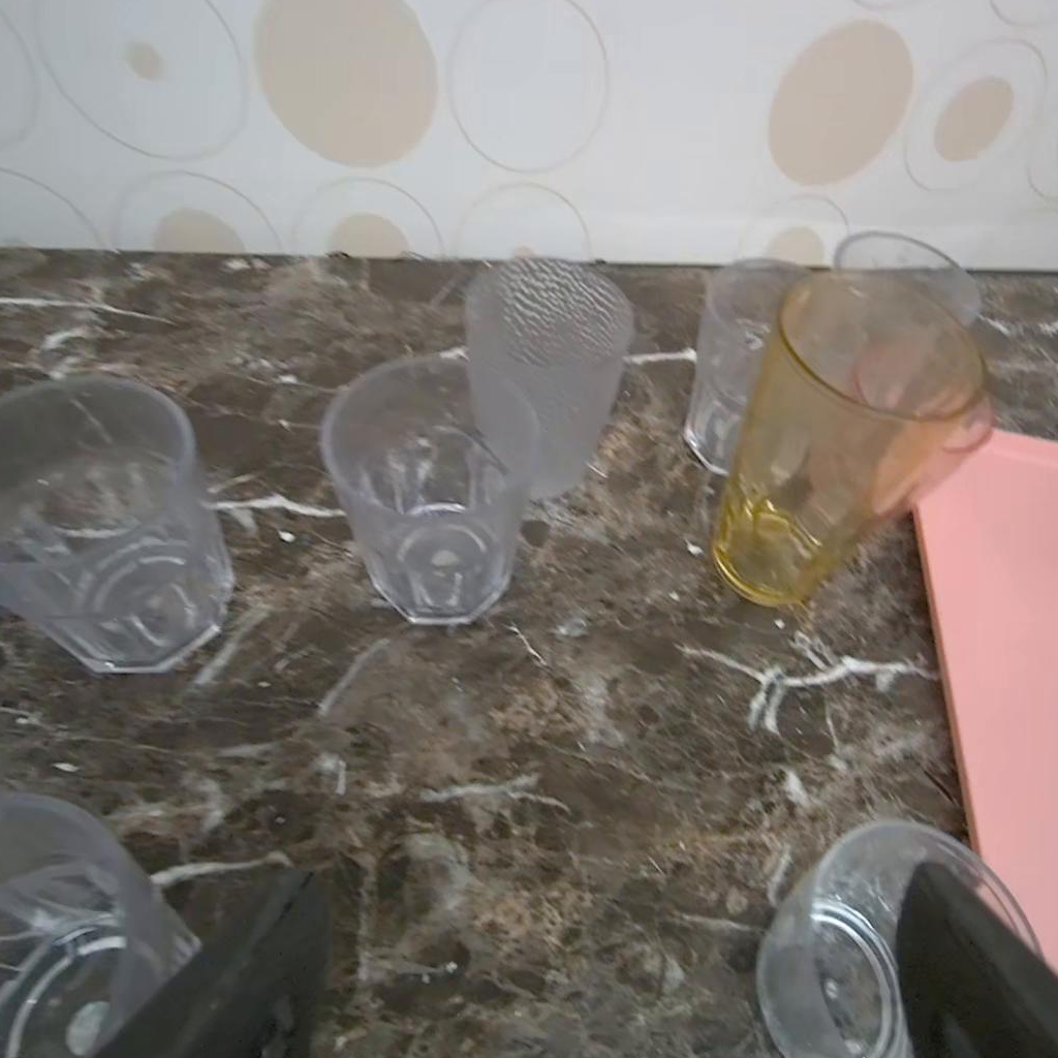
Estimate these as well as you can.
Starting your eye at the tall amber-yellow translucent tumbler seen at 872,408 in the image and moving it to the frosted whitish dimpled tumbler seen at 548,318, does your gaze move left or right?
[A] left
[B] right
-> A
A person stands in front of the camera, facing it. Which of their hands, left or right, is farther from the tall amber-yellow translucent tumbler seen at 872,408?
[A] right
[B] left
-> A
